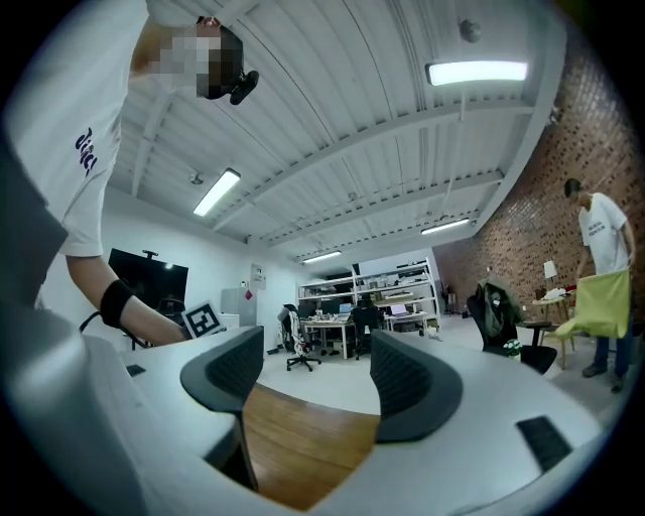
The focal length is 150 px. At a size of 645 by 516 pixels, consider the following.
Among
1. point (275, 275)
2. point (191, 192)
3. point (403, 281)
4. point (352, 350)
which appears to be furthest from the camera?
point (275, 275)

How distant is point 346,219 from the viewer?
309.7 cm

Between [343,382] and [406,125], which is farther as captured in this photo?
[343,382]

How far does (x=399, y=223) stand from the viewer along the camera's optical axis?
349.1cm

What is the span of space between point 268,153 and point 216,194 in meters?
0.878

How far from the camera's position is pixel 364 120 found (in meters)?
1.362

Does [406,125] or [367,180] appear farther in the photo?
[367,180]

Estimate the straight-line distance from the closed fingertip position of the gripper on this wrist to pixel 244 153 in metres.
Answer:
2.321

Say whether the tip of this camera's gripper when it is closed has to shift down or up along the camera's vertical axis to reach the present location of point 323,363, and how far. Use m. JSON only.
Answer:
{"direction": "down", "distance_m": 1.966}

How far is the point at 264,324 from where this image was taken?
3.341 metres

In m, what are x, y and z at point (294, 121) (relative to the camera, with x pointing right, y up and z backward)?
(-0.280, 1.525, -1.369)

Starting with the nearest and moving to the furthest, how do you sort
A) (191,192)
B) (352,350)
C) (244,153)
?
1. (244,153)
2. (191,192)
3. (352,350)

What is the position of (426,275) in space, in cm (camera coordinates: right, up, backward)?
(277.5, -49.8, -344.3)

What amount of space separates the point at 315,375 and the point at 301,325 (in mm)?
871

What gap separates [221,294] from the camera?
2796 mm

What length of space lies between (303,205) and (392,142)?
181.3 centimetres

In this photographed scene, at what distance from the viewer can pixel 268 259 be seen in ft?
13.300

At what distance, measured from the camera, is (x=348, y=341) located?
307.6 centimetres

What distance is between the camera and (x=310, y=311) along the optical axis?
4.114 meters

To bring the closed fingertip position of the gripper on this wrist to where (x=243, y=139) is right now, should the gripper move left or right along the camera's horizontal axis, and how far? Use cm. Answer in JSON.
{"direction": "left", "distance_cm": 92.9}

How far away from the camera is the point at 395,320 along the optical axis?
10.280 feet

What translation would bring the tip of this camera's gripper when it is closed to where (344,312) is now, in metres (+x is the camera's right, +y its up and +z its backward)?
(0.594, -1.299, -3.371)

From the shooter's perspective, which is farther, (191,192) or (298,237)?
(298,237)

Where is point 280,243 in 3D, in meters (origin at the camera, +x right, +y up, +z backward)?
(-1.024, 0.344, -3.912)

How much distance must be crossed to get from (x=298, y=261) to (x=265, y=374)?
11.761 feet

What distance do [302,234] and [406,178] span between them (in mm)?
2455

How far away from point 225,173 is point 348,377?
123.95 inches
